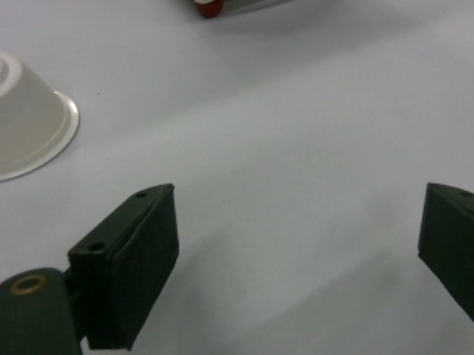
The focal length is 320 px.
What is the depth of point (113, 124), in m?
0.14
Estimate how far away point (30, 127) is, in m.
0.12
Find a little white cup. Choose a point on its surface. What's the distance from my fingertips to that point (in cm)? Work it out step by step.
Where the fingertips would meet: pixel (301, 199), depth ≈ 11.4 cm
Little white cup: pixel (19, 119), depth ≈ 11.8 cm
Ahead = object depth - fingertip depth = 11.8 - 11.4 = 0.4 cm
Right of the fingertips ≈ -10.3 cm
Down from the fingertips ≈ -2.9 cm
Distance = sqrt(ahead^2 + right^2 + down^2) = sqrt(0.4^2 + (-10.3)^2 + (-2.9)^2) = 10.7 cm
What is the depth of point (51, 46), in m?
0.17
